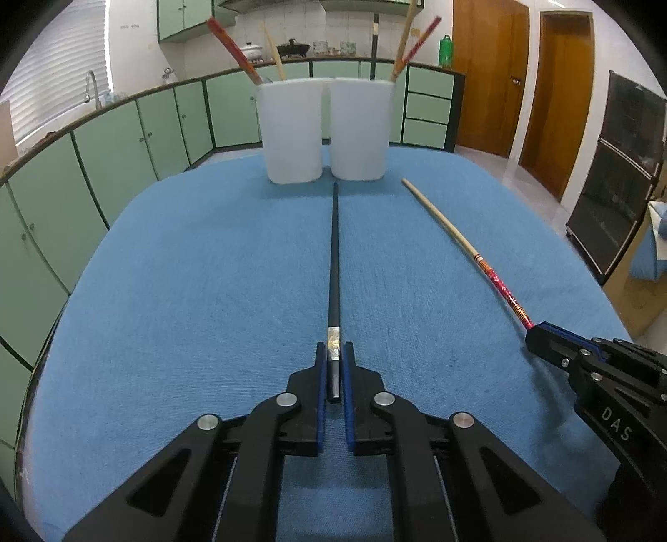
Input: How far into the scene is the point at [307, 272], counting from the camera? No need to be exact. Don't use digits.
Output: one hundred eighty-four millimetres
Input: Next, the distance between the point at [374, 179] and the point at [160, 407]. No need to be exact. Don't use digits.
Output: three hundred three millimetres
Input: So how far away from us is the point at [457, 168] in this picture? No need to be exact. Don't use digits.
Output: three hundred forty-two millimetres
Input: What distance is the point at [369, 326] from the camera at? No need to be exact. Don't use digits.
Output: one hundred fifty-four millimetres
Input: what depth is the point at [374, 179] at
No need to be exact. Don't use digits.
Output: two hundred eighty-five millimetres
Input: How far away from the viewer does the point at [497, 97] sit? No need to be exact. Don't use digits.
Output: one thousand six hundred thirty-four millimetres
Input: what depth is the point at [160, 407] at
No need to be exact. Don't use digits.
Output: one hundred eleven millimetres
